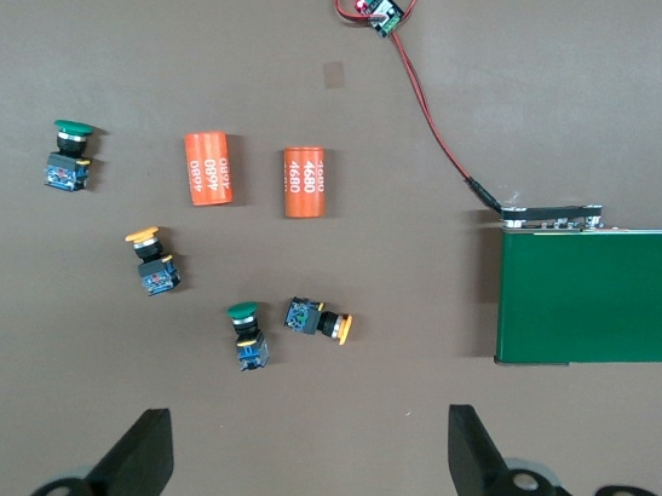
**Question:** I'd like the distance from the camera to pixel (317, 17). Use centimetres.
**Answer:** Approx. 53.2 cm.

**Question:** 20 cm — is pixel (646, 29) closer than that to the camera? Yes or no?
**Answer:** No.

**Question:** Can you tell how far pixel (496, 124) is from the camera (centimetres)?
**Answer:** Approx. 54.6 cm.

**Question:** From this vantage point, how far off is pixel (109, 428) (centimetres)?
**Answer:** Approx. 63.8 cm.

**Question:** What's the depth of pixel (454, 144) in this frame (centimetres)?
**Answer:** Approx. 55.3 cm.

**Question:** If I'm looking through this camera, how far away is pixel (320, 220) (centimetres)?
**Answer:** Approx. 57.8 cm.

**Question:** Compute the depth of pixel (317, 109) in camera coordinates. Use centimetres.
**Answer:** Approx. 55.3 cm.

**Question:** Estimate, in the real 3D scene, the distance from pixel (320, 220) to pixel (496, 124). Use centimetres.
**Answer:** Approx. 24.0 cm.

